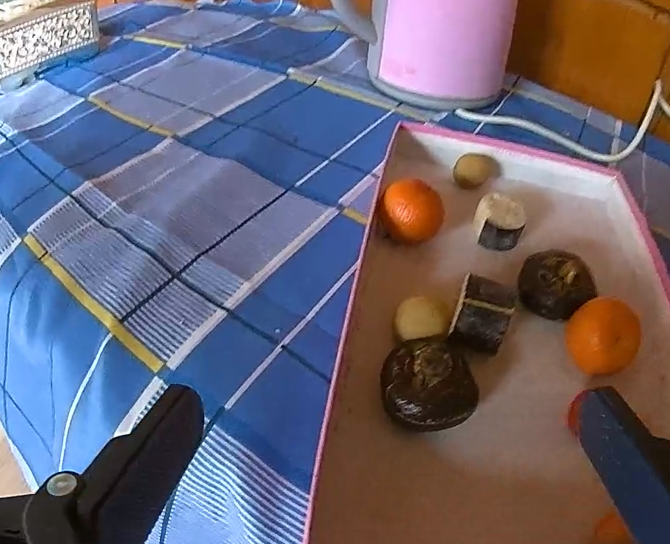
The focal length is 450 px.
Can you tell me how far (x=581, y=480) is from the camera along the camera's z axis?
0.556 feet

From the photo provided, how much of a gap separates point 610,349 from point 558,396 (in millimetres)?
36

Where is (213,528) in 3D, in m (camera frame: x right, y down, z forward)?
(-0.056, 0.111, 0.169)

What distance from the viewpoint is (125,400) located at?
0.199 m

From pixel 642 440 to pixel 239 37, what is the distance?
624mm

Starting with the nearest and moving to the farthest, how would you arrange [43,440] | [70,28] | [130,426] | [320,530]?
[320,530], [130,426], [43,440], [70,28]

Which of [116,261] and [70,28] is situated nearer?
[116,261]

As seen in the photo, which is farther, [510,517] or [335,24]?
[335,24]

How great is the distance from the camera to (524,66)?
1.660 ft

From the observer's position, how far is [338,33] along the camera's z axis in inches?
21.83

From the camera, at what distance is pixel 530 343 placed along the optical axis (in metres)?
0.224

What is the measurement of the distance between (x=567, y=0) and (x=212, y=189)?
1.535 feet

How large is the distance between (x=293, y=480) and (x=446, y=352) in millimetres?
88

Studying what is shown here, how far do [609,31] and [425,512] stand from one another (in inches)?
21.55

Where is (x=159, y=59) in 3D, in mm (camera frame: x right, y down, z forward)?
(-229, -262, 495)

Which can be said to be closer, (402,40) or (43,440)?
(43,440)

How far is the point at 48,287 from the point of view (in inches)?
9.39

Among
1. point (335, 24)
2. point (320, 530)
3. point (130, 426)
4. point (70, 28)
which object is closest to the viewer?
point (320, 530)

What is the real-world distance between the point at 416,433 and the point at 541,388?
70 millimetres

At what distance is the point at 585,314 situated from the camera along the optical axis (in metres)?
0.200

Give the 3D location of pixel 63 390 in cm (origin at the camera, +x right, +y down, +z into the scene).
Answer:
(-15.1, 6.5, 21.1)

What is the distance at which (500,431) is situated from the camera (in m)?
0.190

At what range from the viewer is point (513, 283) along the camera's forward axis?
25.5 cm
